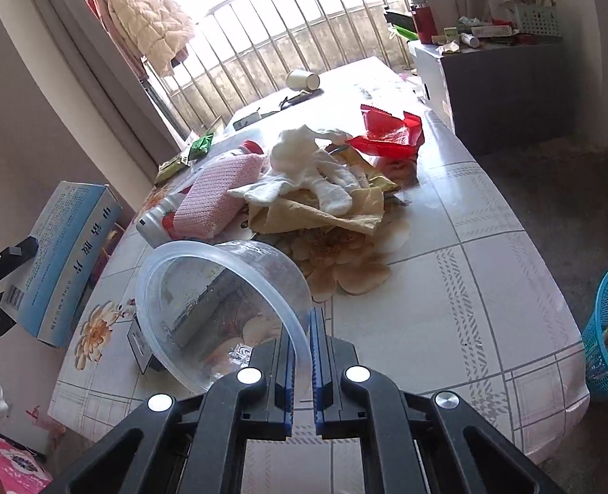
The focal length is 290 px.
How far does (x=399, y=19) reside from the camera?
45.50 inches

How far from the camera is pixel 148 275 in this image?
0.388ft

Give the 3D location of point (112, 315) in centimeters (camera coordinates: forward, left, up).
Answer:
(33.0, 26.4, -9.5)

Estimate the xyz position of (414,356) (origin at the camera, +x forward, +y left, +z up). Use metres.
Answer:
(0.157, -0.067, -0.066)

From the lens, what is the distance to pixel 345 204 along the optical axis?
22.3 centimetres

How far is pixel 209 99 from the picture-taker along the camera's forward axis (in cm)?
218.0

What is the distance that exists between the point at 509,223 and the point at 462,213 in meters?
0.041

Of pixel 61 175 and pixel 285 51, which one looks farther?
pixel 285 51

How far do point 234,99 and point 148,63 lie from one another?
86.7 cm

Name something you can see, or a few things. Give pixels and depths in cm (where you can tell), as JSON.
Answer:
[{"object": "paper cup", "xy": [303, 79], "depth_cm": 74.0}, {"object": "clear plastic bowl", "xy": [219, 310]}, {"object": "floral tablecloth", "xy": [459, 277], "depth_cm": 17.6}]

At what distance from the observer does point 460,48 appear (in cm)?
66.4

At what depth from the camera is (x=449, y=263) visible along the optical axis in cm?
18.7

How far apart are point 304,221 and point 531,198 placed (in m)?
0.866

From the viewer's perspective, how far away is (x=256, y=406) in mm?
71

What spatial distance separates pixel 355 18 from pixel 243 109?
57.62 inches

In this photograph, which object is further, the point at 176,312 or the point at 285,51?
the point at 285,51

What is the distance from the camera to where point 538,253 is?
0.157 m

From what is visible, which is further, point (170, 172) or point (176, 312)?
point (170, 172)
